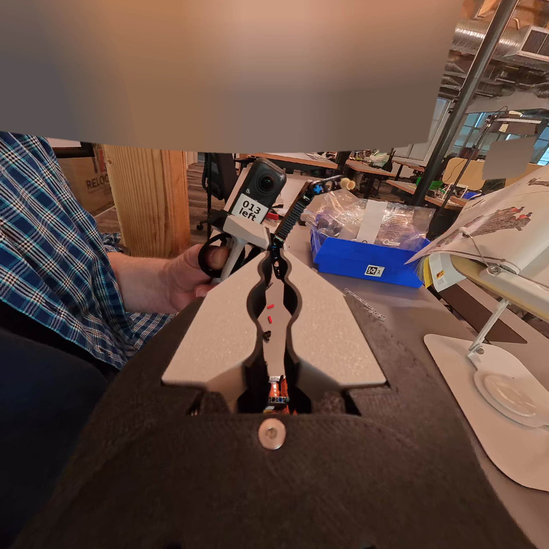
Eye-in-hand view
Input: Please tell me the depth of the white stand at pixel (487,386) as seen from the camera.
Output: Roughly 34.8 centimeters from the viewpoint.
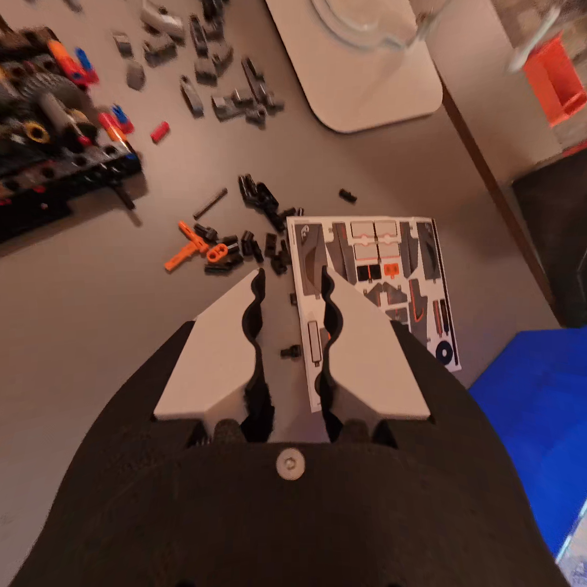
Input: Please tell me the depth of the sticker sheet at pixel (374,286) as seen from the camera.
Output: Roughly 21.3 centimeters from the viewpoint.
